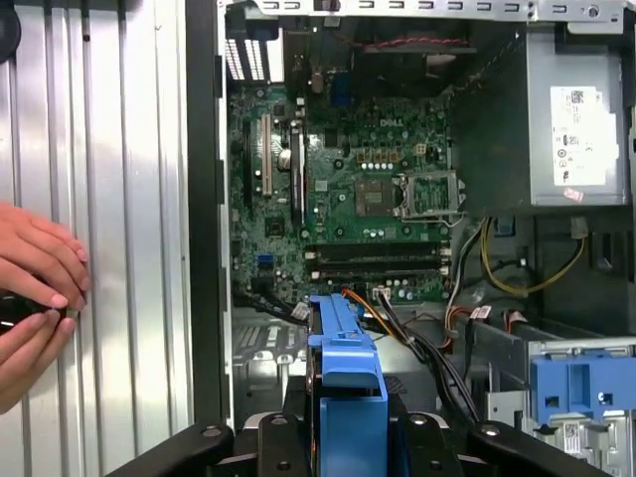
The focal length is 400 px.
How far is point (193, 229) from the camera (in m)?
0.273
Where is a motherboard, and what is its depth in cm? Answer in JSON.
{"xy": [345, 193], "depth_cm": 43.8}
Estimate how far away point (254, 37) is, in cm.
30.9
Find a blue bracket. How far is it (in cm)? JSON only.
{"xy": [354, 417], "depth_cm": 12.3}
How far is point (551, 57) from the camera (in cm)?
30.7
